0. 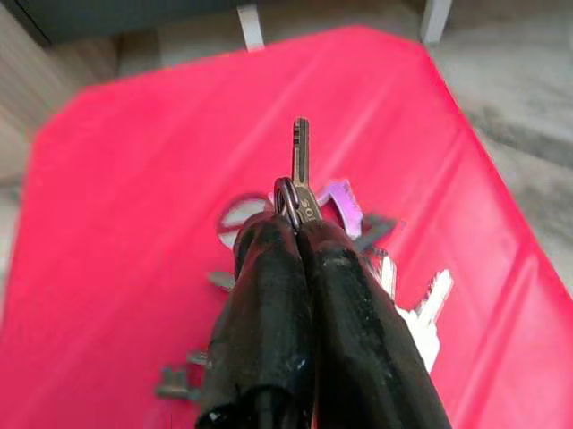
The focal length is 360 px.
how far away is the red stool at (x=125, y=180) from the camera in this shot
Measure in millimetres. approx. 196 mm
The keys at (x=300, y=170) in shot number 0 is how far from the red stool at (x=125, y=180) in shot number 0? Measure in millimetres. approx. 111 mm
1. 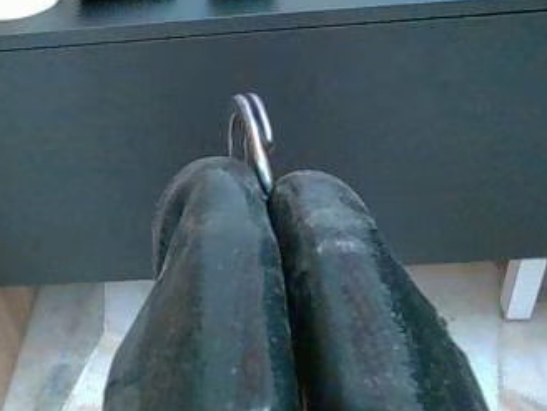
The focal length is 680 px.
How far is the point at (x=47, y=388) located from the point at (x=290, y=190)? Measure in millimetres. approx. 979 mm
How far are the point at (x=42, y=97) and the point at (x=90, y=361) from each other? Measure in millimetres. approx. 491 mm
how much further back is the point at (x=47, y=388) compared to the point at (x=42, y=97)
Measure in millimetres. approx. 316 mm
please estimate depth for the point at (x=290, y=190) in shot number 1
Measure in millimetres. approx. 85 mm
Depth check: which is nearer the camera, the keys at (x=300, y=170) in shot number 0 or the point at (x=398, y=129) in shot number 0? the keys at (x=300, y=170) in shot number 0
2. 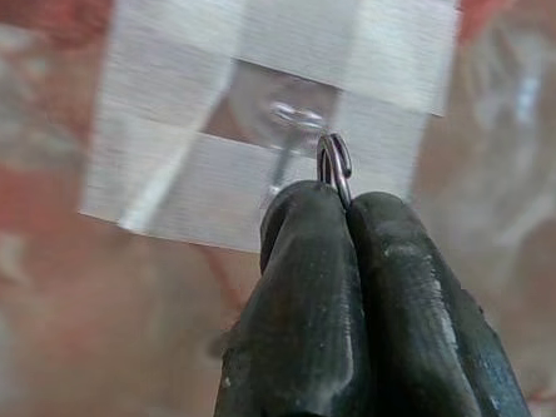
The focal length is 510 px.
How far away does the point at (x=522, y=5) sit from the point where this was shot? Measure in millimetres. approx. 167 mm
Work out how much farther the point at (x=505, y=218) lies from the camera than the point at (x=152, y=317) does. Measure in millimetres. approx. 27 mm
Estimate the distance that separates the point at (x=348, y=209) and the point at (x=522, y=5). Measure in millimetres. approx. 128 mm
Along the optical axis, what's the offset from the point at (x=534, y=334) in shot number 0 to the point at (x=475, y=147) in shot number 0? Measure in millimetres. approx. 46 mm
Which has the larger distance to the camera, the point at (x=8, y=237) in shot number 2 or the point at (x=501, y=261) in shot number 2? the point at (x=501, y=261) in shot number 2
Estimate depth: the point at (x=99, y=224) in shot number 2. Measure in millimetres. approx. 152 mm
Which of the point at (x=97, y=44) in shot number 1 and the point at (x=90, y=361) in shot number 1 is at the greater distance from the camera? the point at (x=90, y=361) in shot number 1
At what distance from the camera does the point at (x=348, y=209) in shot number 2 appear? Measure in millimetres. approx. 89 mm
